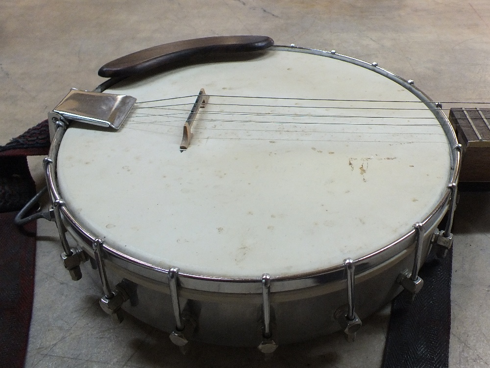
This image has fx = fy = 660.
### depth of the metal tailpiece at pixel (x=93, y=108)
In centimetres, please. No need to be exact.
The camera is 54cm from the metal tailpiece at pixel (x=93, y=108).

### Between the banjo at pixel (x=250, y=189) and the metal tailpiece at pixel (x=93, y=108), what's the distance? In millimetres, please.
159mm or so.

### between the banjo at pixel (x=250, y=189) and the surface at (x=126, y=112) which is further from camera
The surface at (x=126, y=112) lies farther out.

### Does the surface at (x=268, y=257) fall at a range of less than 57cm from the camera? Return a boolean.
True

